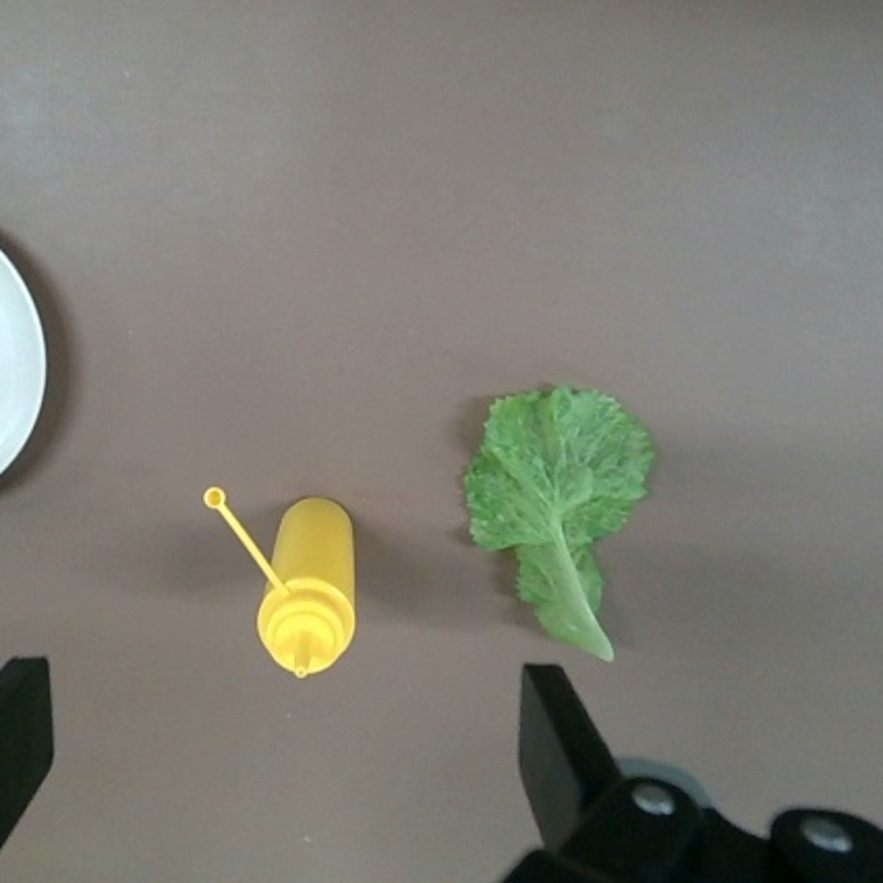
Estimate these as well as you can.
Poking the yellow bottle at (305, 618) so it moves toward the image's vertical centre line: left or right side?
left
Suppose the picture is drawn on a screen starting at its top row. Which shows up first, the yellow bottle at (305, 618) or the lettuce?
the lettuce
Would shoving the yellow bottle at (305, 618) rightward bring it closer to the middle of the picture?
yes
